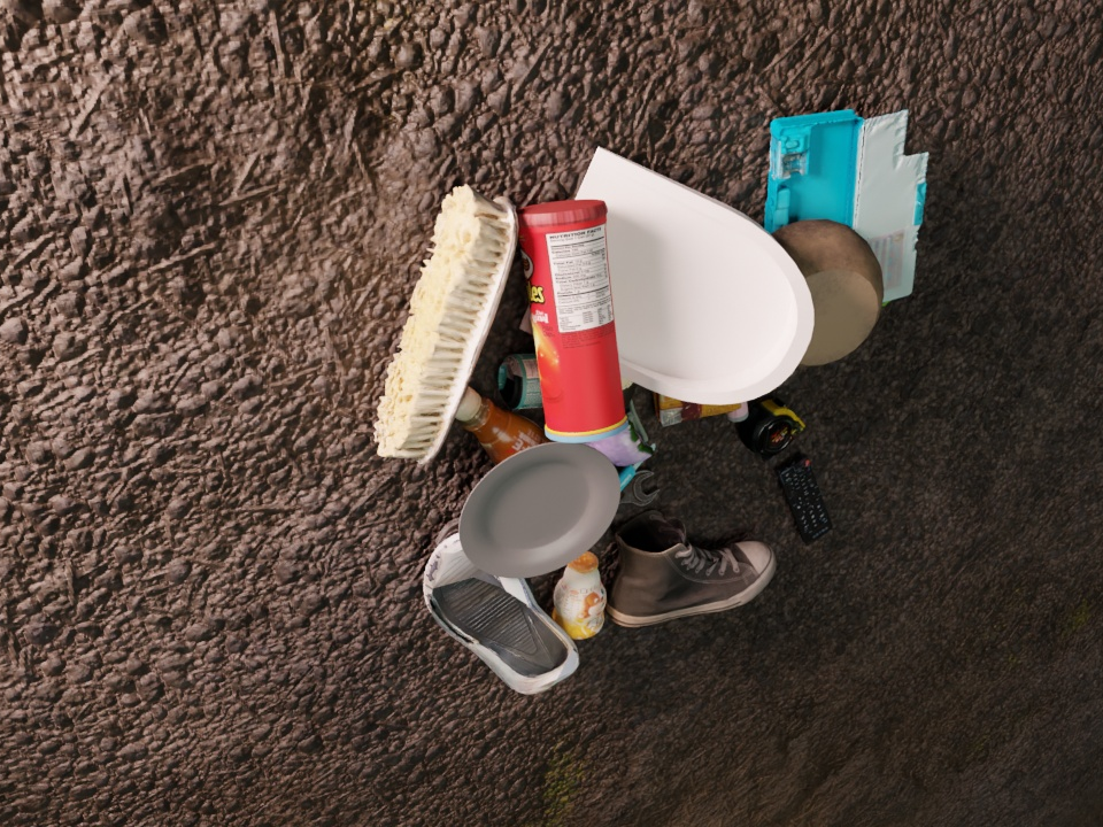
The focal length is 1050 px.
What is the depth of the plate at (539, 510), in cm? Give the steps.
Edges: (462, 510), (617, 510)
True span parallel to the image plane ≈ 16.1 cm
Apparent span = 617 − 462 = 155 px
Distance = focal length × true span ÷ apparent span = 1050 × 16.1 ÷ 155 = 109.1 cm
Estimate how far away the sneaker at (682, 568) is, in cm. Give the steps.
Edges: (616, 569), (776, 568)
True span parallel to the image plane ≈ 19.5 cm
Apparent span = √((776 − 616)² + (569 − 568)²) = 160 px
Distance = focal length × true span ÷ apparent span = 1050 × 19.5 ÷ 160 = 128.0 cm
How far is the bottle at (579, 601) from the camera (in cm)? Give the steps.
Edges: (584, 552), (579, 640)
True span parallel to the image plane ≈ 10.4 cm
Apparent span = √((584 − 579)² + (640 − 552)²) = 88 px
Distance = focal length × true span ÷ apparent span = 1050 × 10.4 ÷ 88 = 124.1 cm
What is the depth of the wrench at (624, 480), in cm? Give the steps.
Edges: (442, 527), (659, 490)
True span parallel to the image plane ≈ 24.9 cm
Apparent span = √((659 − 442)² + (527 − 490)²) = 220 px
Distance = focal length × true span ÷ apparent span = 1050 × 24.9 ÷ 220 = 118.8 cm
